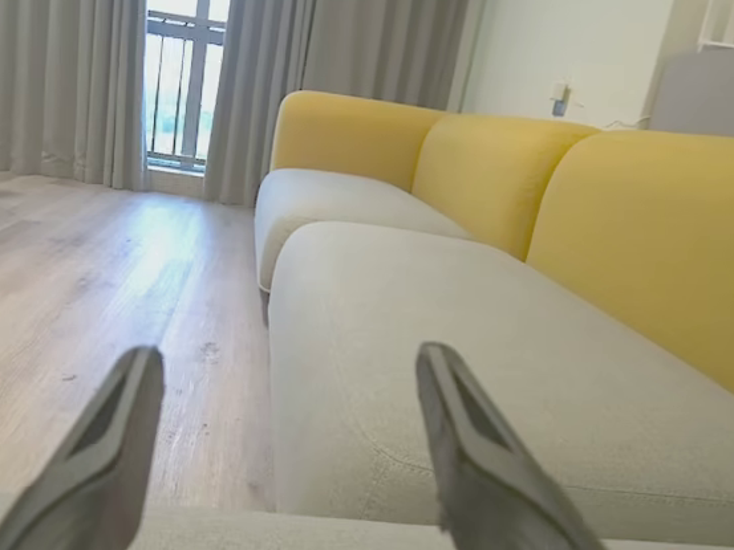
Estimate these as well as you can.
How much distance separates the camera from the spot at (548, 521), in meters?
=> 0.07 metres, roughly.
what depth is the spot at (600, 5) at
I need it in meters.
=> Roughly 2.21 metres.
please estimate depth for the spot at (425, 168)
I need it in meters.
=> Approximately 2.68 metres.
